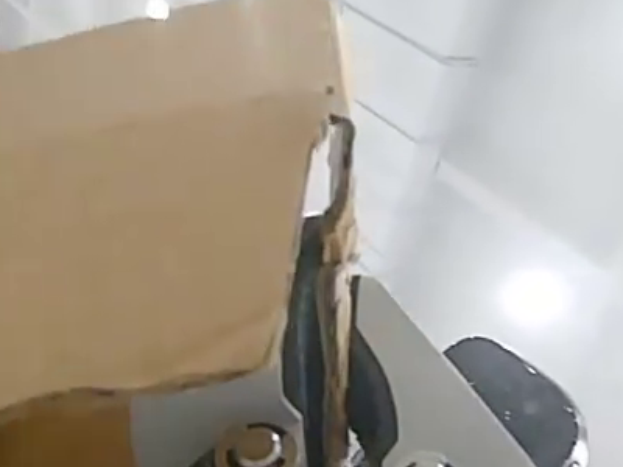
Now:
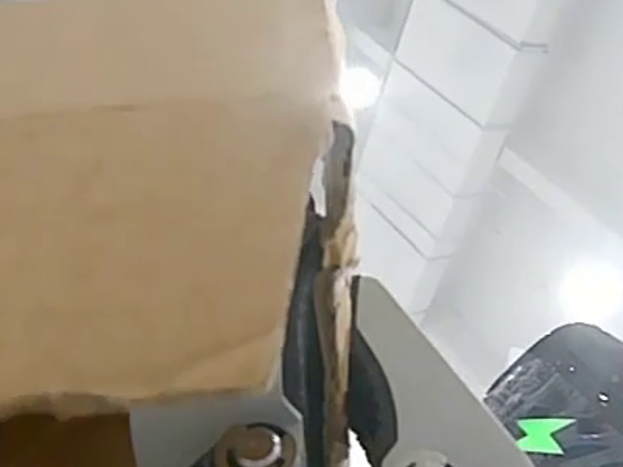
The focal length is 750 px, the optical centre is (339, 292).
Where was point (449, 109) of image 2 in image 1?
[382, 126]
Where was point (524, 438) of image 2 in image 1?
hidden
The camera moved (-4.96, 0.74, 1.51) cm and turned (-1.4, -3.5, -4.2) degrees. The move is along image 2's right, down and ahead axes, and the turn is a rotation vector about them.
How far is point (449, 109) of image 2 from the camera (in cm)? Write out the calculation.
Same point in image 1: (382, 126)
Lens distortion: small
With the camera's turn undone = (382, 126) rotated by (1.4, 3.5, 4.2) degrees = (441, 111)
Parallax in x = 441 - 449 = -8 px, too small to triangulate
Depth ≈ 503.9 cm
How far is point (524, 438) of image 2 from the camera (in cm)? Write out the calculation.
Same point in image 1: hidden, so can't triangulate
Depth ≈ 60.8 cm
